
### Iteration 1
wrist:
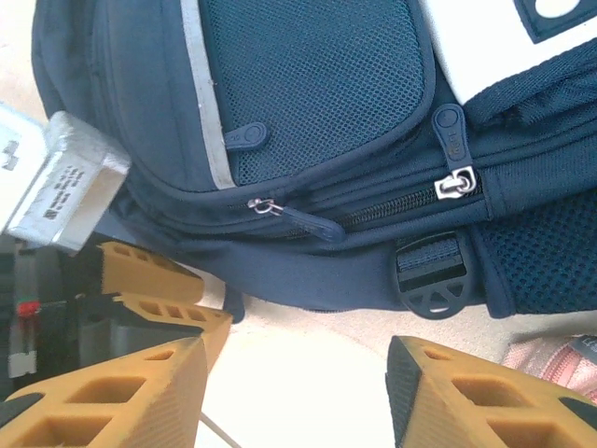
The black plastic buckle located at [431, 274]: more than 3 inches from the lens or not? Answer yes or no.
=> Yes
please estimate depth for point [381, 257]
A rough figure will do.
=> Approx. 6 inches
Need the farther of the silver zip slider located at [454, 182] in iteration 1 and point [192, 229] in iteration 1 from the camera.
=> Point [192, 229] in iteration 1
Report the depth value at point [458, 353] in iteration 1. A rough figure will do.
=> Approx. 3 inches

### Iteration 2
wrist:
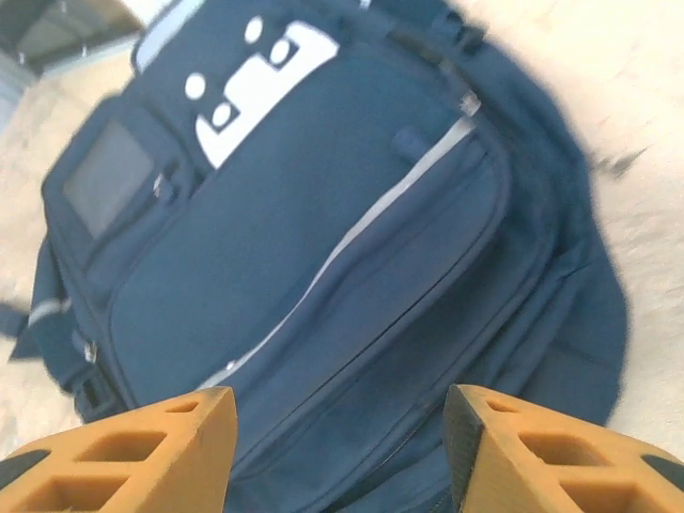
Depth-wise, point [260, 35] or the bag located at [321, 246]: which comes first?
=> The bag located at [321, 246]
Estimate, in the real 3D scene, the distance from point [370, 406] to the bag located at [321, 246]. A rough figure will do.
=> Approx. 3 inches
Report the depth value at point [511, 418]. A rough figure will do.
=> Approx. 3 inches
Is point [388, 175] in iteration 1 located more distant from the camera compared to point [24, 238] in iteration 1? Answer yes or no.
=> Yes

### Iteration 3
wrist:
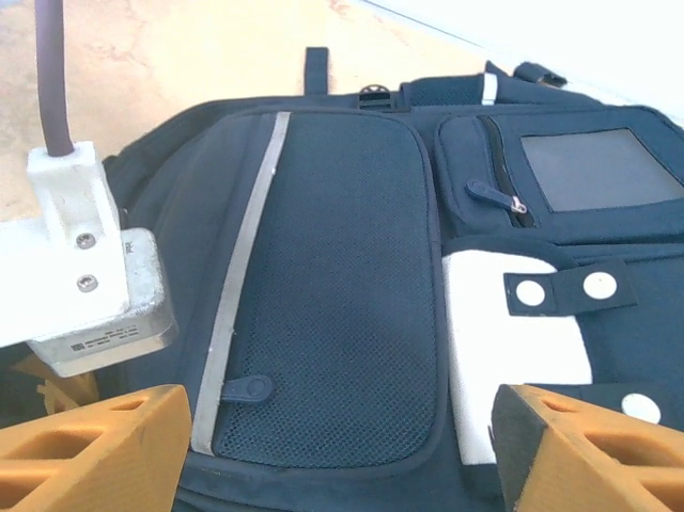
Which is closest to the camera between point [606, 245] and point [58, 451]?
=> Point [58, 451]

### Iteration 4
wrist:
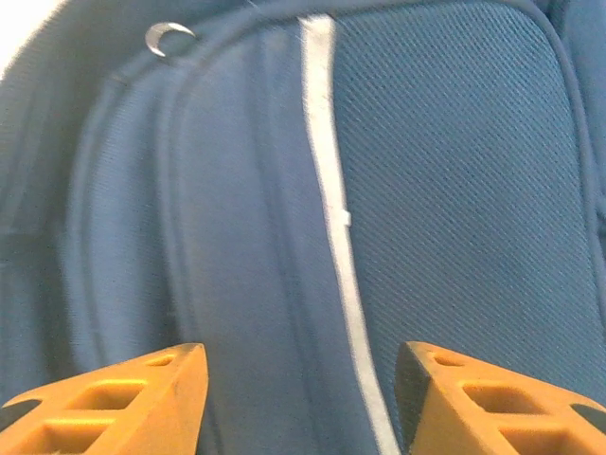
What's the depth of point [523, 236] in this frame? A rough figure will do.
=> Approx. 6 inches

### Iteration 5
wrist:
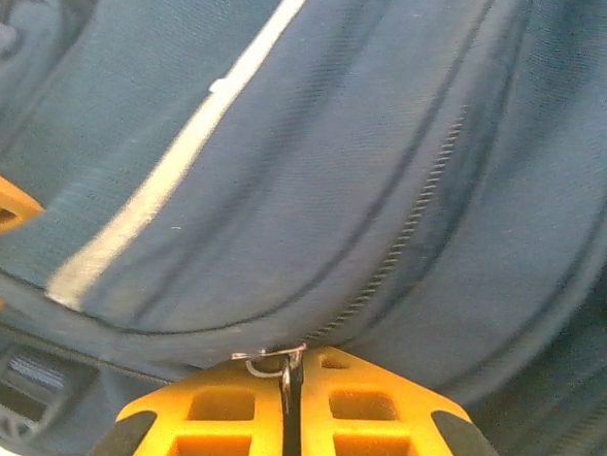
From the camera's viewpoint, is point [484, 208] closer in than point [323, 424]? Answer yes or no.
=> No

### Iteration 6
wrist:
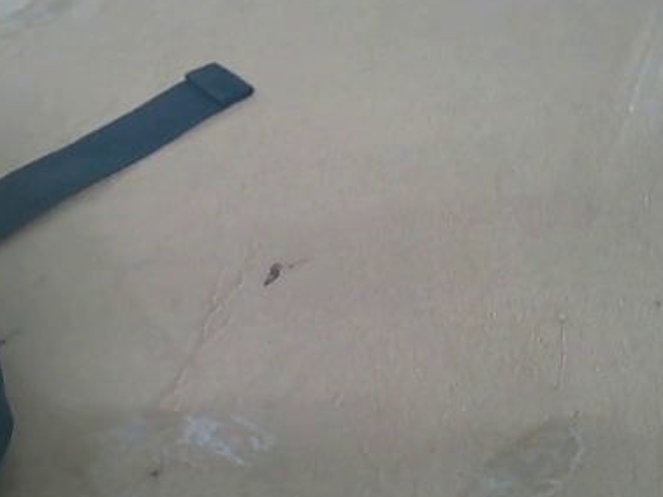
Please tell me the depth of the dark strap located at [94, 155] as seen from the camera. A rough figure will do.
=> Approx. 10 inches
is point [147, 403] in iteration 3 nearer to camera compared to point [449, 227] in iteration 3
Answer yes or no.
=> Yes
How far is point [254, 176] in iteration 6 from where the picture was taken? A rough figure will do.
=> Approx. 9 inches
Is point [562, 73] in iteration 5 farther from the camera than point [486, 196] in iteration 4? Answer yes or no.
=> No
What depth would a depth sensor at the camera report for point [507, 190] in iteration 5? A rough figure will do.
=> Approx. 3 inches
